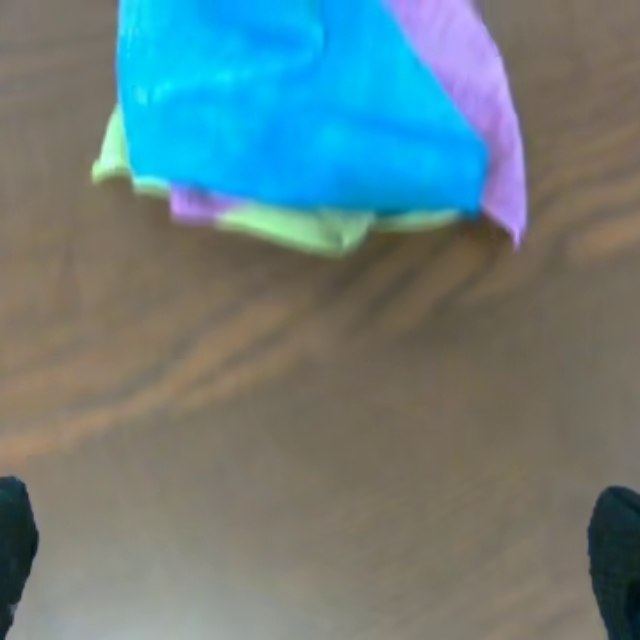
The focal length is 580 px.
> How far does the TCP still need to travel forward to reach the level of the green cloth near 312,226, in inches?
Close to 8.8 in.
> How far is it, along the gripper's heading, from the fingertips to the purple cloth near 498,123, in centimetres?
I'd say 23.9 cm.
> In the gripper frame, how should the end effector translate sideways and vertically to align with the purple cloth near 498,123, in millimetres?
It's 97 mm to the right and 39 mm up in the gripper's frame.
